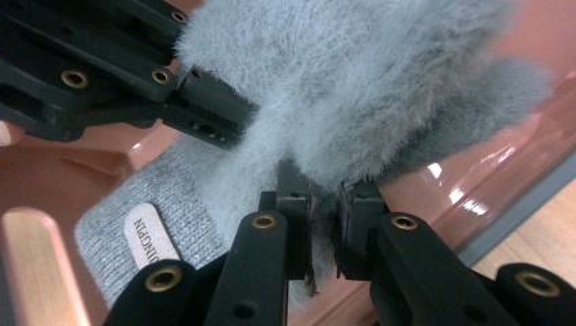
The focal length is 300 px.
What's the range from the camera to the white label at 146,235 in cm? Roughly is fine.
It's about 11 centimeters away.
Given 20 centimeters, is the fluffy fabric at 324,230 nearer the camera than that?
Yep
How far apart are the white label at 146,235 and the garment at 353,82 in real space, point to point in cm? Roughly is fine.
Somewhere around 9 centimeters.
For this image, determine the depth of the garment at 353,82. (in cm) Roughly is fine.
Around 8 centimeters.
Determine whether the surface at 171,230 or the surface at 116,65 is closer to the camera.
The surface at 116,65, by the look of it.
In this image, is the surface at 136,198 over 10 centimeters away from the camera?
Yep
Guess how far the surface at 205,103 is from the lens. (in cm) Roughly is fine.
I'd estimate 10 centimeters.
